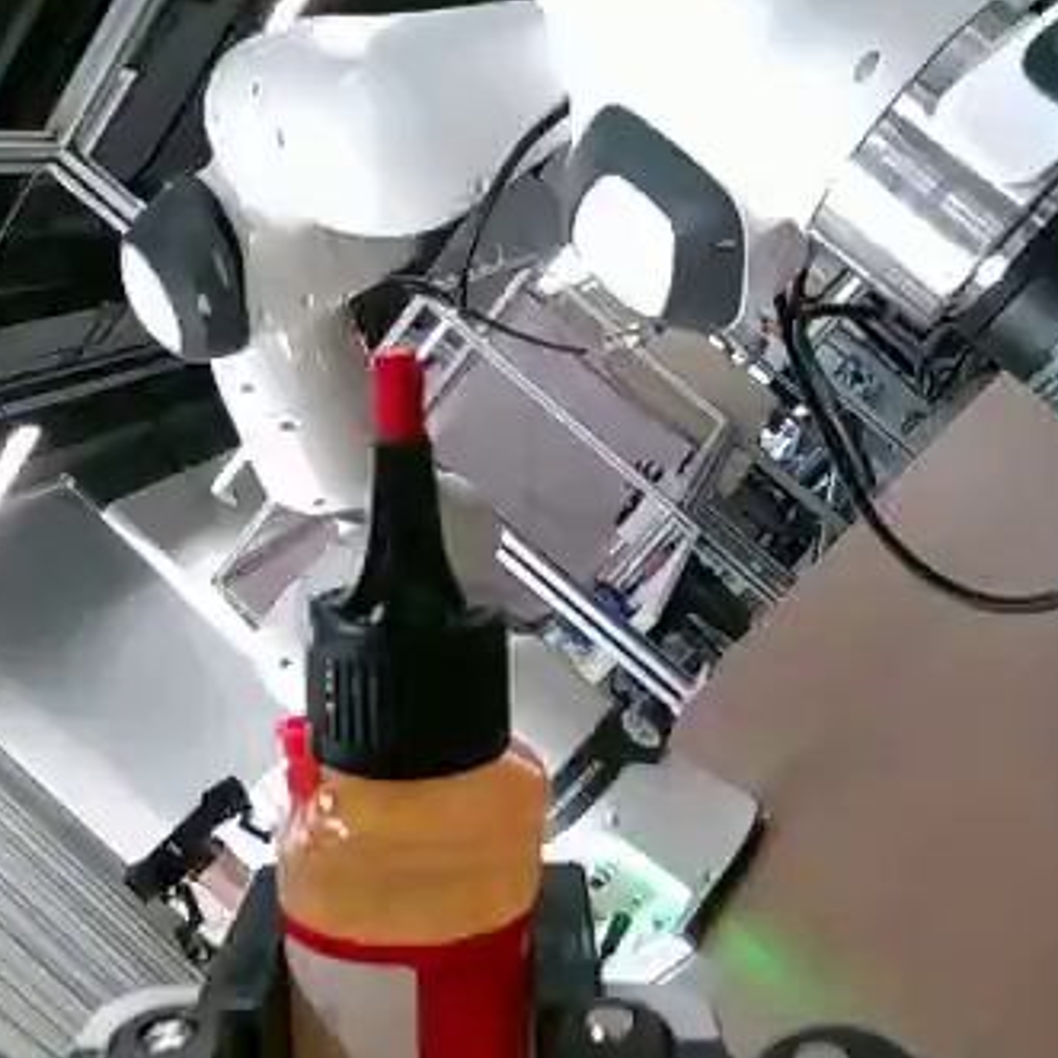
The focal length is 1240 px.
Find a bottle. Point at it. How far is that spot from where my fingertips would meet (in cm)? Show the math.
Where the fingertips would meet: pixel (428, 912), depth ≈ 15.6 cm
Bottle: pixel (410, 848), depth ≈ 12.2 cm
Forward = object depth - fingertip depth = 12.2 - 15.6 = -3.4 cm
Right of the fingertips ≈ 0.0 cm
Down from the fingertips ≈ -1.8 cm
Straight-line distance = √(forward² + right² + down²) = √((-3.4)² + 0.0² + (-1.8)²) = 3.8 cm
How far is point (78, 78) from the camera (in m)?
1.678
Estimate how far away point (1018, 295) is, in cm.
33.8
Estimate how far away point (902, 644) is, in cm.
98.8
